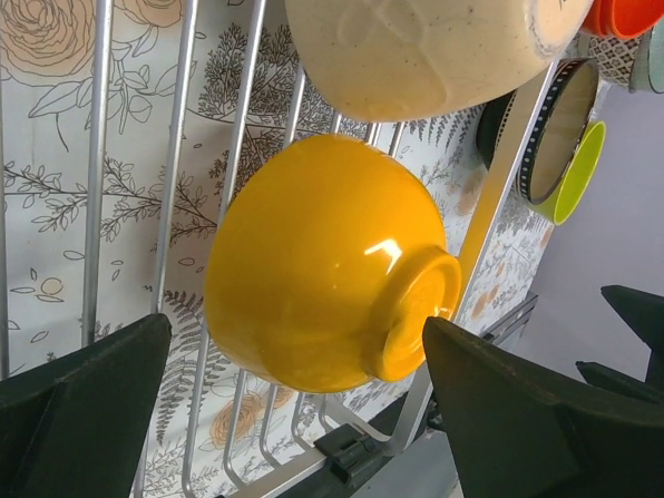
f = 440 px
The lateral shift required before the jaws line up with the beige bowl near (388, 60) is 2.9 centimeters to the right.
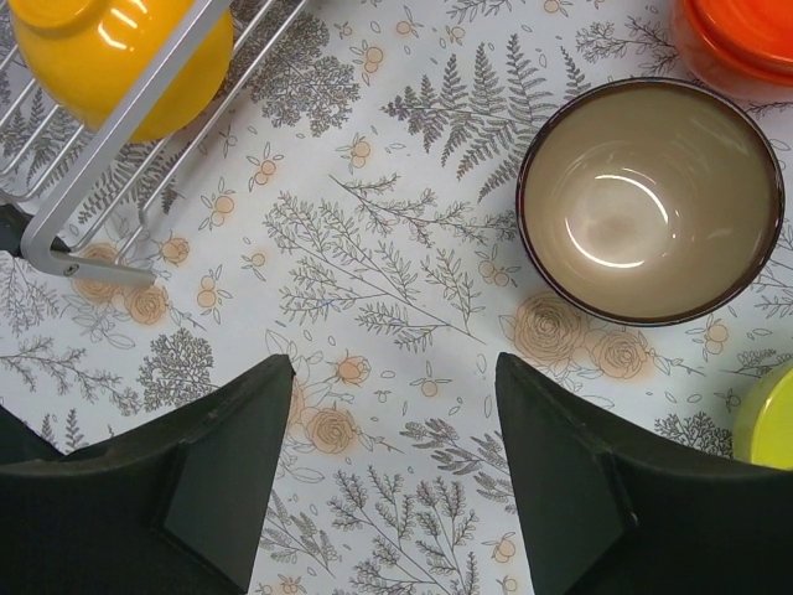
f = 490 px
The lateral shift required before the jaws line up with the beige bowl near (651, 192) is 13.7 centimeters to the right.
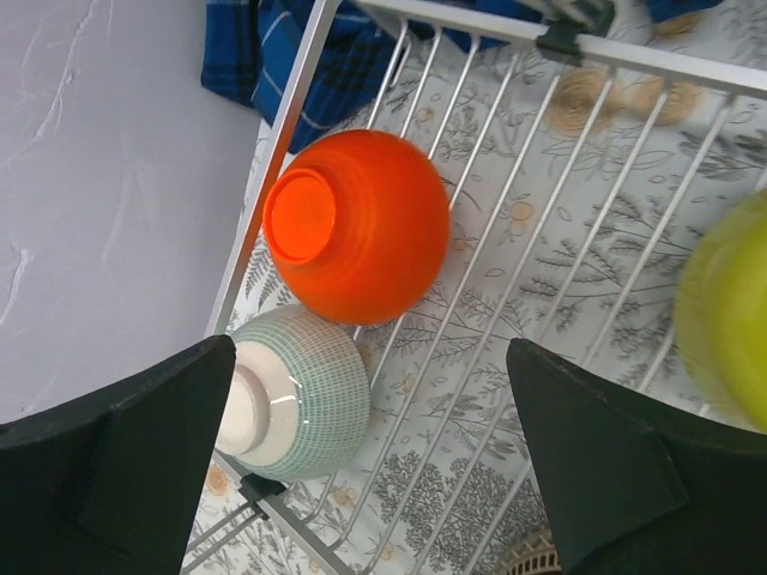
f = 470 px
The lateral shift required before the jaws line up with the yellow bowl near (720, 316) is 11.7 centimeters to the right.
